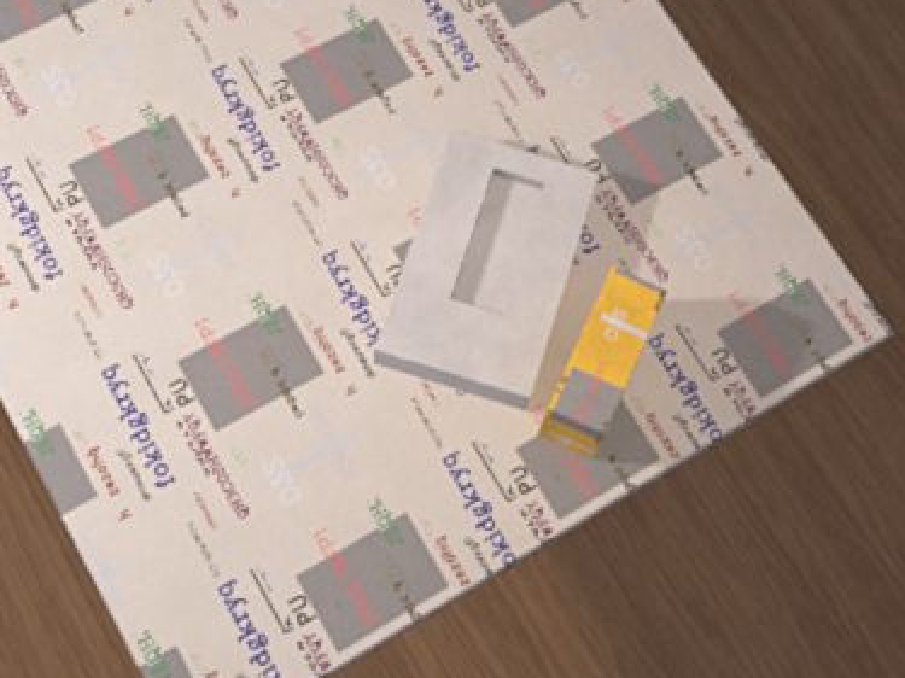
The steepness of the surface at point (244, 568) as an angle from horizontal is 0°.
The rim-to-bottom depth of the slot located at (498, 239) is 15 millimetres.
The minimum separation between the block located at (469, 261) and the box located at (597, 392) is 16 millimetres.
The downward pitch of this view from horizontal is 72°.
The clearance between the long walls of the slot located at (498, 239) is 46 millimetres.
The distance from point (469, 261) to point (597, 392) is 173 millimetres.
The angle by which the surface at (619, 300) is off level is 0°.
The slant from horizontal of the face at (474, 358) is 0°.
